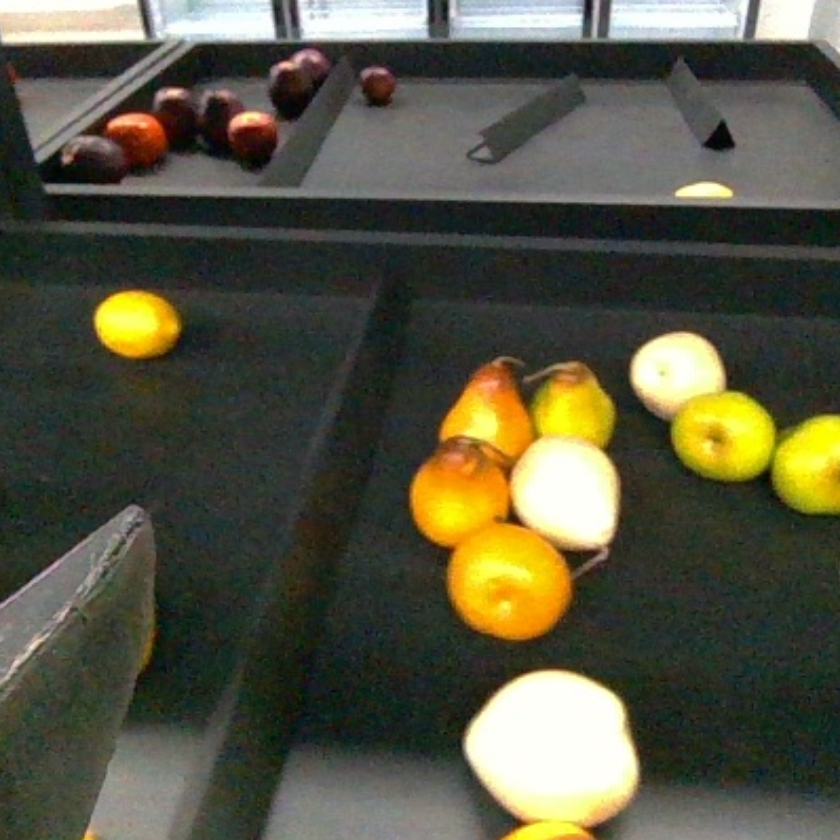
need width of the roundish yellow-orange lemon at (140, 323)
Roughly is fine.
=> 9 cm
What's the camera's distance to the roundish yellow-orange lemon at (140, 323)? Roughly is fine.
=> 86 cm
